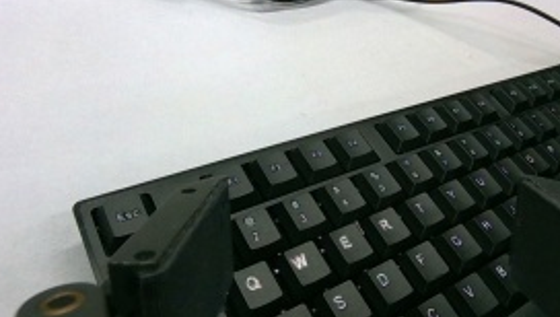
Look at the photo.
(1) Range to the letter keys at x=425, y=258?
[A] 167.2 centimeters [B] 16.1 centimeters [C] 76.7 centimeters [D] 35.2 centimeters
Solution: [B] 16.1 centimeters
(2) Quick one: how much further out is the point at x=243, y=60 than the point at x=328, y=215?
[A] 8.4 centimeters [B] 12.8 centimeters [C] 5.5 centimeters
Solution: [A] 8.4 centimeters
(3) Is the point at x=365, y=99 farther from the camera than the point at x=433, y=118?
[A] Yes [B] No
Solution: [A] Yes
